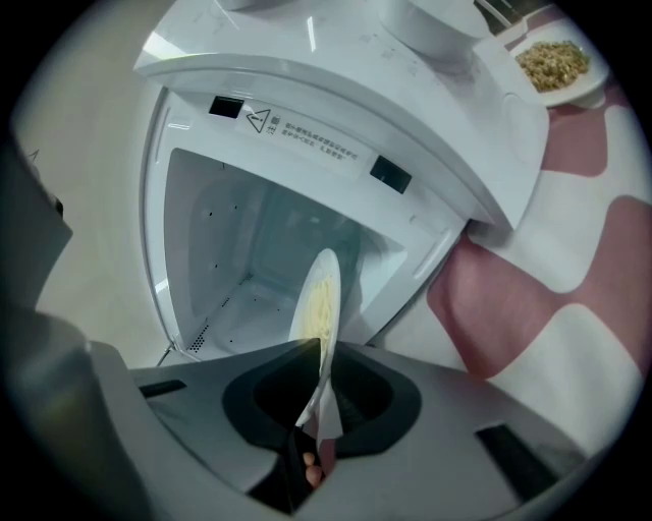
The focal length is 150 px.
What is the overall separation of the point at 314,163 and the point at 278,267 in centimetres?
35.1

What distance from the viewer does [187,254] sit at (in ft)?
0.43

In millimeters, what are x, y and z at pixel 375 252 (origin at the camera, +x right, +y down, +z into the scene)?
(42, -6, 124)

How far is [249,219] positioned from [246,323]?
21.7 cm

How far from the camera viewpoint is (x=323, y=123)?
0.198 ft

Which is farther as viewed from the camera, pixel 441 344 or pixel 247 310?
pixel 247 310

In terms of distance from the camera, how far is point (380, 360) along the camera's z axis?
69 millimetres

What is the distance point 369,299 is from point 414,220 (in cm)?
6.5

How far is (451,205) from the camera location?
0.237 feet

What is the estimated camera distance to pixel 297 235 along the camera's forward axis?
35.3cm

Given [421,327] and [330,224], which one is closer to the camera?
[421,327]

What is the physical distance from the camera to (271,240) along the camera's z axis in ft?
1.19

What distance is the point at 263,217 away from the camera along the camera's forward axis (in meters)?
0.33

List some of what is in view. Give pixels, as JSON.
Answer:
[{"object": "small dish", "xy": [555, 63]}]

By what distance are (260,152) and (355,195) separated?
5.6 cm

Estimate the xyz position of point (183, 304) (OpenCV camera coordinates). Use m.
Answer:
(-0.173, 0.054, 0.145)

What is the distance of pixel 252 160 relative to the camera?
71 mm

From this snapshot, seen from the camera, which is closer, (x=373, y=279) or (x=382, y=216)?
(x=382, y=216)
